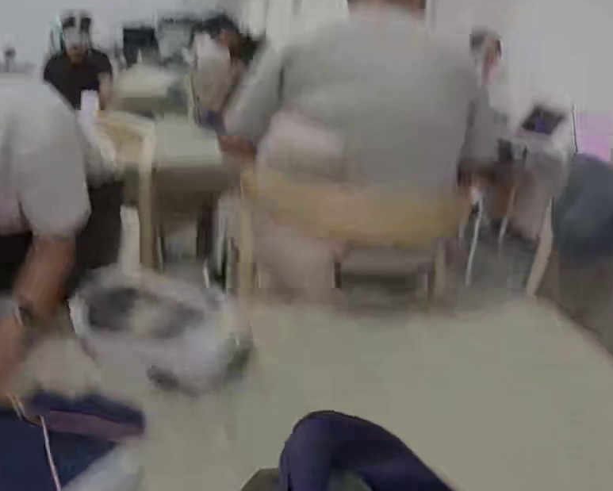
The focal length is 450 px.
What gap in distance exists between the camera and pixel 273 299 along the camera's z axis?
95.7 centimetres

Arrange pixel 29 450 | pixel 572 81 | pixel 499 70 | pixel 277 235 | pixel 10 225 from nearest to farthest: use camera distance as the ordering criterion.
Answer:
pixel 29 450 → pixel 10 225 → pixel 277 235 → pixel 572 81 → pixel 499 70

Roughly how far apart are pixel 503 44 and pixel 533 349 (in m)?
3.103

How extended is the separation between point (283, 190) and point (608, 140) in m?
1.794

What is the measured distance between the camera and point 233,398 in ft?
2.122

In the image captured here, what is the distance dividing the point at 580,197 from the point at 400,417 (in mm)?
667

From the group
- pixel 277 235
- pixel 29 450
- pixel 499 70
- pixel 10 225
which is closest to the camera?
pixel 29 450

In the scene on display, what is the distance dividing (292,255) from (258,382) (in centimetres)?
32.0

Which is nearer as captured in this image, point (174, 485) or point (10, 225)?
point (174, 485)

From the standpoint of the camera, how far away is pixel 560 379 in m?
0.787

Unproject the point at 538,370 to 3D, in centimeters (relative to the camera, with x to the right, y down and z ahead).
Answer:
(47.0, 24.3, 80.9)

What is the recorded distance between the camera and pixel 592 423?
0.663 metres

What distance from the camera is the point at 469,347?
2.842 feet

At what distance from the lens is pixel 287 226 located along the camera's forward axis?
92.9 centimetres

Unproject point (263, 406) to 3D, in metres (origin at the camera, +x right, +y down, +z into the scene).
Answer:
(-0.064, 0.239, 0.641)

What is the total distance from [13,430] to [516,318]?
1032 mm

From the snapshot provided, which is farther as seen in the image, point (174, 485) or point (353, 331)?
point (353, 331)

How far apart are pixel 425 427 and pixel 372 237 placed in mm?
366

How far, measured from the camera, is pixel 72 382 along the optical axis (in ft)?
2.037

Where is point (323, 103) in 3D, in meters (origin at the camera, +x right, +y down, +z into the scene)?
(0.032, -0.278, 0.858)

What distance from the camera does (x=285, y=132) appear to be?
0.899 meters

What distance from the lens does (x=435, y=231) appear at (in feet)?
2.832

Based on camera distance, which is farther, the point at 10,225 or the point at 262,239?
the point at 262,239
